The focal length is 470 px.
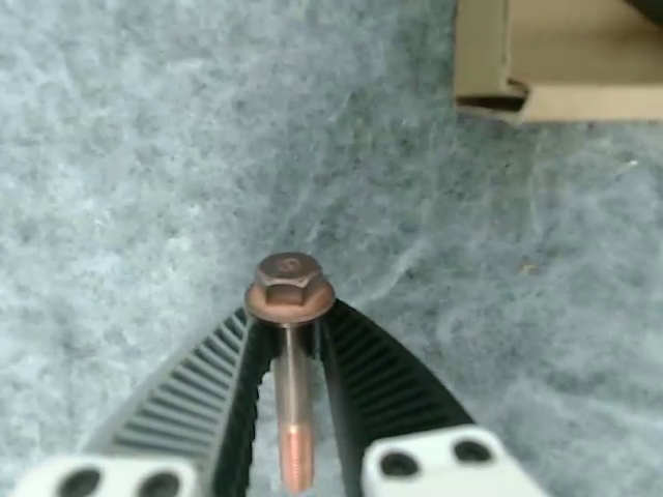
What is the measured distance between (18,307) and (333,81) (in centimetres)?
11.7

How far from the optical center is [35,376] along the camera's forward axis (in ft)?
0.49

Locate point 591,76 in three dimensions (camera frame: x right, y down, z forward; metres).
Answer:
(0.071, -0.048, 0.128)

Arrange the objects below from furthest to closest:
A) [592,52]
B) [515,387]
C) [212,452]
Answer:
[515,387] > [592,52] > [212,452]

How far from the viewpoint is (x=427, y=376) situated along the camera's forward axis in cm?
9.4

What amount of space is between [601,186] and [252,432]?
4.60 inches

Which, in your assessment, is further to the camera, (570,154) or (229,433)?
(570,154)

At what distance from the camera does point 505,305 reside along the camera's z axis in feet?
0.47

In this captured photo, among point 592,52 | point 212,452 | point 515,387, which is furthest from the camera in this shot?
point 515,387

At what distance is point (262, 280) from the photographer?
0.11m

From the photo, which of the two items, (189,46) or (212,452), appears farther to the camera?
(189,46)

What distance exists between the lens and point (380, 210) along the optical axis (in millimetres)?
137

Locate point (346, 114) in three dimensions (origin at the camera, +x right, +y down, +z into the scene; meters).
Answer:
(0.004, -0.038, 0.132)

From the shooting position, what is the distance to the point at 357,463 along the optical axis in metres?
0.08

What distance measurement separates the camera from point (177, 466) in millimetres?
73

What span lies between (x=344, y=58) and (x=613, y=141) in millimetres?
80

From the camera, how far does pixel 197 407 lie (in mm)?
89

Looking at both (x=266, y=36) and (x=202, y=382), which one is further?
(x=266, y=36)

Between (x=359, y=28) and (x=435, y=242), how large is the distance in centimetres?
6.4

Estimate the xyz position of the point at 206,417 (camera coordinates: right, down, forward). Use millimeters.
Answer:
(-23, 31, 87)

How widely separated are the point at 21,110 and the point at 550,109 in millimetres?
137

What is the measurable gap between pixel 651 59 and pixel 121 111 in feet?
0.48

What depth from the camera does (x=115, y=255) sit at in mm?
140
